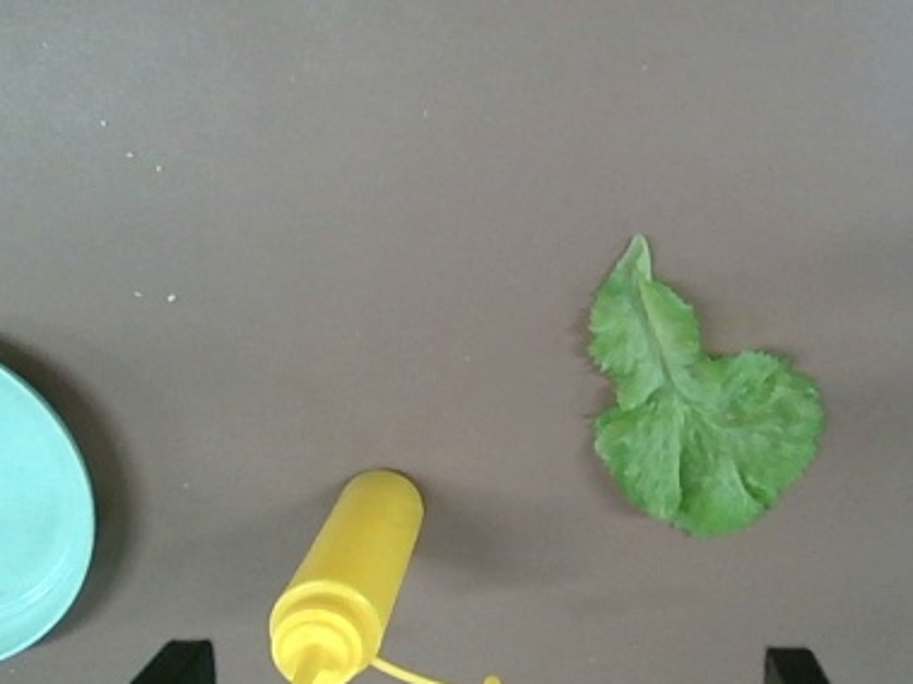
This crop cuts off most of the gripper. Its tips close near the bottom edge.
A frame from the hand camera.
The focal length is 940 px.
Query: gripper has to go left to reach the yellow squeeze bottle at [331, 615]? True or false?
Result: true
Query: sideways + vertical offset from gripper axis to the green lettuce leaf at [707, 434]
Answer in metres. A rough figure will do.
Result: right 0.09 m and down 0.04 m
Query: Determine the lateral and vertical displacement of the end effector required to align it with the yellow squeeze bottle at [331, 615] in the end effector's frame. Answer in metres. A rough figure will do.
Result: left 0.08 m and down 0.08 m
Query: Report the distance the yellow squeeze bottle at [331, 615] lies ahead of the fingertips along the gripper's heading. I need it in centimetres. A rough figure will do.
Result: 21 cm
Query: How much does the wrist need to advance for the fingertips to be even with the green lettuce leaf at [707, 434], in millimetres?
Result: 341 mm
